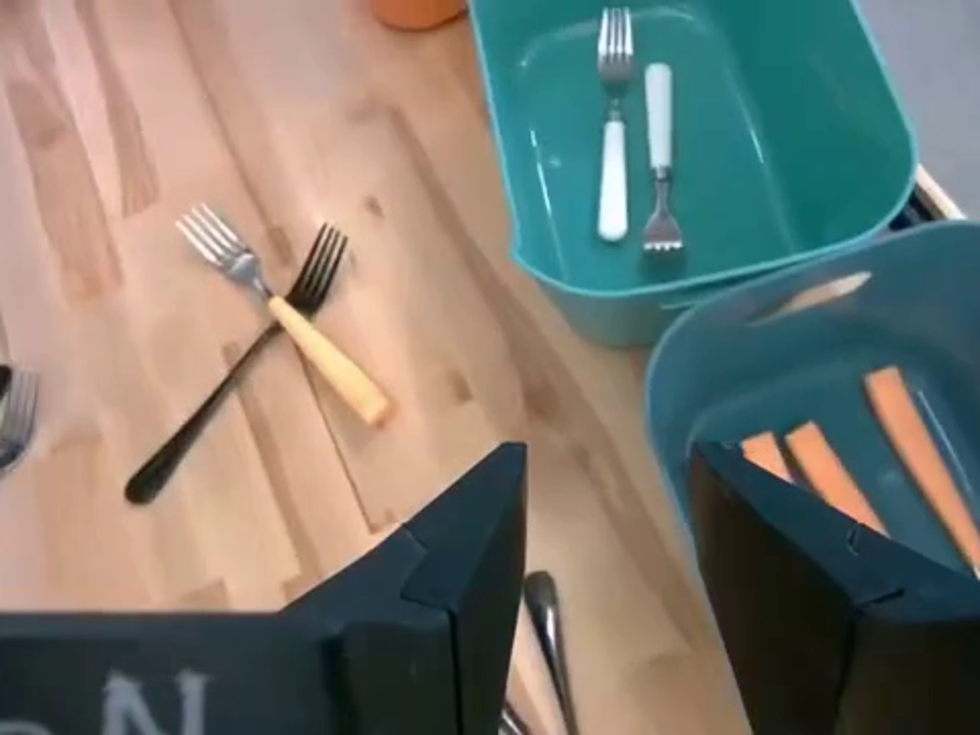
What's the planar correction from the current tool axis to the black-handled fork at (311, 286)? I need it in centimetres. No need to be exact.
left by 17cm, down by 5cm

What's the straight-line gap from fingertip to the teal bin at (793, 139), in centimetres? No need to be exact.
~34cm

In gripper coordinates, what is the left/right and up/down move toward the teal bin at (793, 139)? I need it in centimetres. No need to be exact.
right by 12cm, up by 4cm

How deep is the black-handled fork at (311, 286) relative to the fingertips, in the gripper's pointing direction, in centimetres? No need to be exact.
~32cm

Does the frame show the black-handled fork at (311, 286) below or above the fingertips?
above

